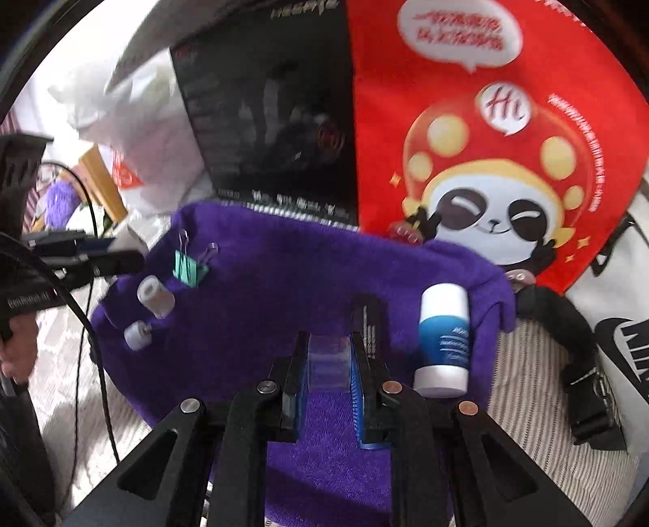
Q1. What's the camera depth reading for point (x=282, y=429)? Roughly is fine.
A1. ~6 cm

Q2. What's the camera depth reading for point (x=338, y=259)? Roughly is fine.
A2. ~22 cm

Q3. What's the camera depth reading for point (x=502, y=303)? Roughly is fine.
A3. ~15 cm

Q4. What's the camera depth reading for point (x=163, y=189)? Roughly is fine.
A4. ~27 cm

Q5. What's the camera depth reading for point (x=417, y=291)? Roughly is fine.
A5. ~19 cm

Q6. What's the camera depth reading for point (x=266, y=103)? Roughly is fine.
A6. ~18 cm

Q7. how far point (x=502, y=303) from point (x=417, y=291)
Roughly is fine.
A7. ~7 cm

